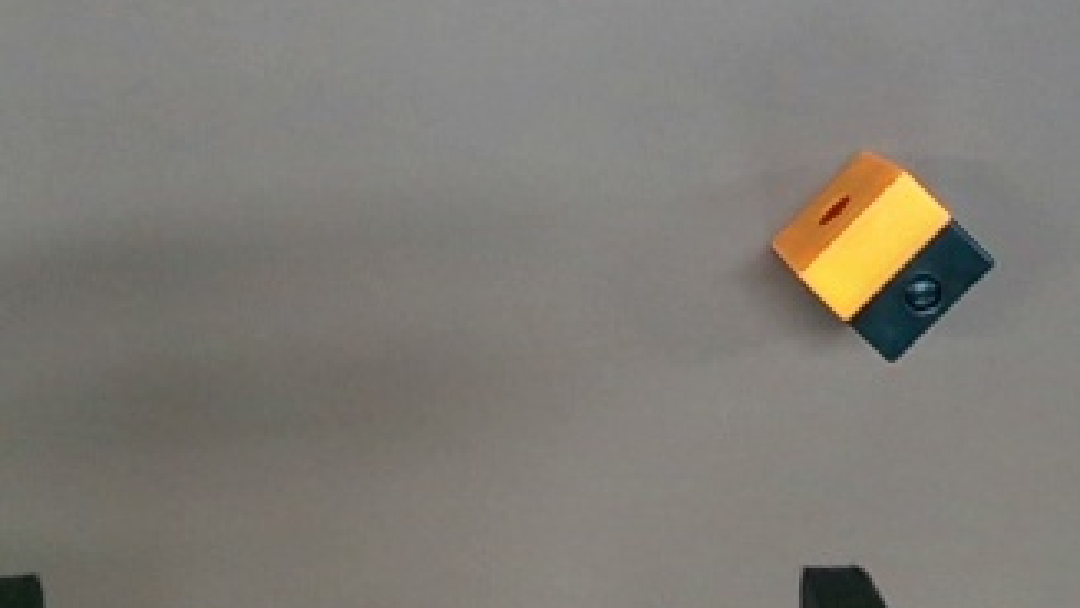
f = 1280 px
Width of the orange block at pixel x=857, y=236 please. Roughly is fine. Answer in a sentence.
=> The estimated width of the orange block at pixel x=857, y=236 is 7 centimeters.
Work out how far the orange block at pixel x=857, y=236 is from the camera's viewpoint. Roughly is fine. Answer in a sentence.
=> The distance between the lens and the orange block at pixel x=857, y=236 is 61 centimeters.
